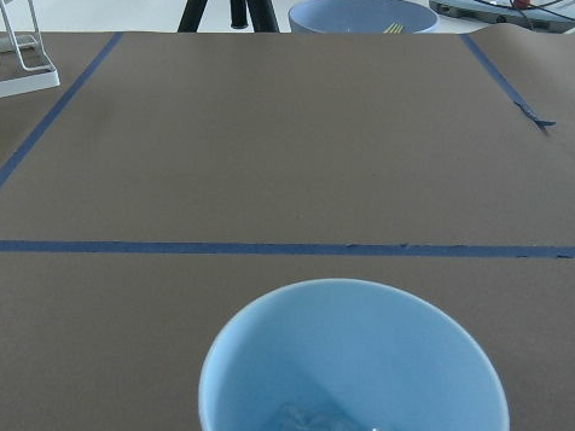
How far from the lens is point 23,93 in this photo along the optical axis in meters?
0.504

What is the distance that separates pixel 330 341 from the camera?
0.633 feet

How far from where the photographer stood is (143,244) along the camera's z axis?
32.8 cm

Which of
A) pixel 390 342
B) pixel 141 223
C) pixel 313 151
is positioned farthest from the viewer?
pixel 313 151

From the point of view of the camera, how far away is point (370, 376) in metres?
0.196

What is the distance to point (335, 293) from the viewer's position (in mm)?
184

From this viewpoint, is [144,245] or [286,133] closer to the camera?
[144,245]

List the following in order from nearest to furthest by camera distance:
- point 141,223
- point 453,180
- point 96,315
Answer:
point 96,315
point 141,223
point 453,180

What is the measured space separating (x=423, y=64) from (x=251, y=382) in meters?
0.460

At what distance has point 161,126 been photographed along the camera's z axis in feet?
1.490

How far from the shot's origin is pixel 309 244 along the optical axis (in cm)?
33.0

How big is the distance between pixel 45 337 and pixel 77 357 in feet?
0.076

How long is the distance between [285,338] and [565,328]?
0.538 ft

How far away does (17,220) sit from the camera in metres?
0.347

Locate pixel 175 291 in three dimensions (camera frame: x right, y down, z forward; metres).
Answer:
(-0.059, 0.040, 0.297)

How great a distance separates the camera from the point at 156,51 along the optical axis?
1.964 ft

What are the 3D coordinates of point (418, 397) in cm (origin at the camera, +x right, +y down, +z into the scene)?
(4.3, 5.9, 18.7)

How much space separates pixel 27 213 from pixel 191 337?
0.512 ft

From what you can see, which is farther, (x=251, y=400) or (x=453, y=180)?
(x=453, y=180)

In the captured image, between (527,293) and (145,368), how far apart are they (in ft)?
0.643

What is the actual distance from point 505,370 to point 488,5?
36.04 inches

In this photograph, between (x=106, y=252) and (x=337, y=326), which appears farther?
(x=106, y=252)

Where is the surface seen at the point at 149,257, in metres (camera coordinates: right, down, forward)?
(-0.079, 0.024, 0.319)
